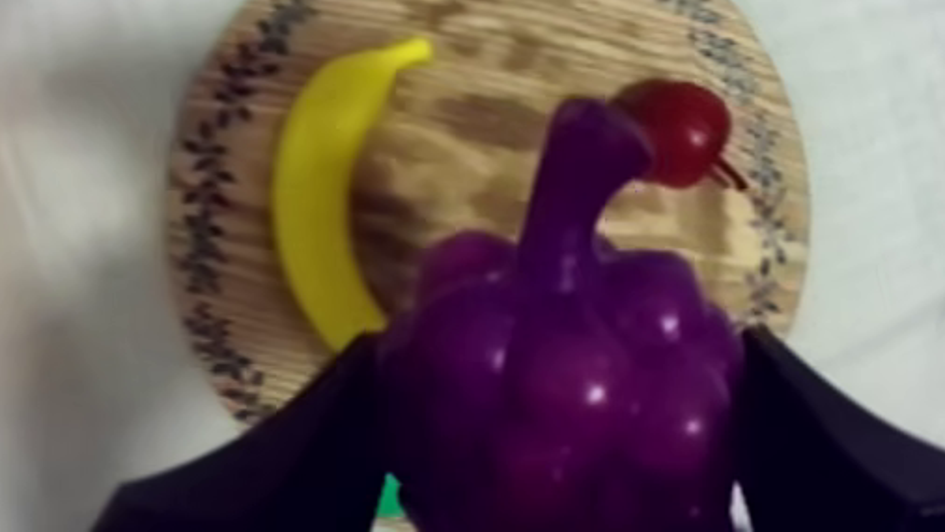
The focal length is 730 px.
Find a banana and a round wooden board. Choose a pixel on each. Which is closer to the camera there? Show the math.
Banana: at (338, 107), depth ≈ 30.2 cm
Round wooden board: at (561, 8), depth ≈ 34.3 cm
Compare the depths: 30.2 < 34.3
Answer: banana
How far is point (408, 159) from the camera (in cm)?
33.9
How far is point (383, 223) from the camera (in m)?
0.339
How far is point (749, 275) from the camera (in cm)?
37.0
